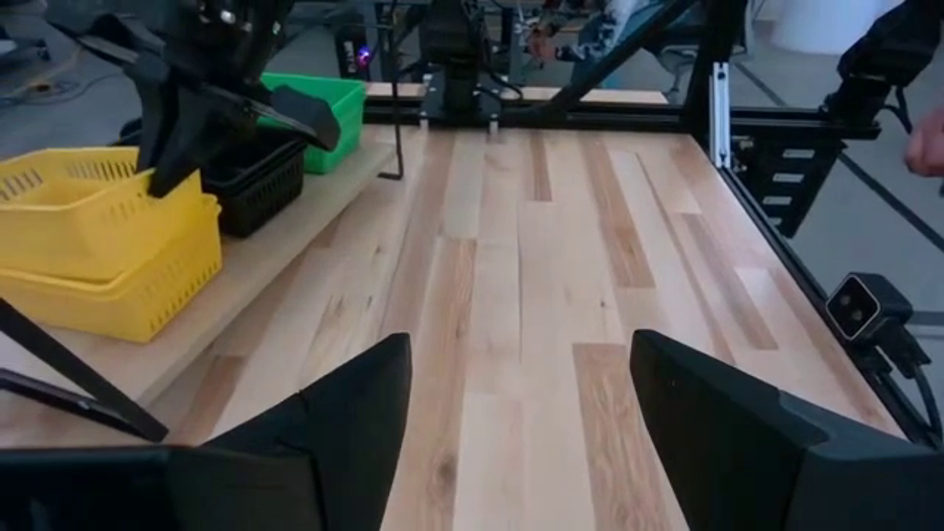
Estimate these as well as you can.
The distance from the gripper fingertips to the yellow basket seen at (86, 226) is what in millimeters?
295

The distance from the gripper fingertips to the wooden board seen at (139, 368) is what in millimeters?
319

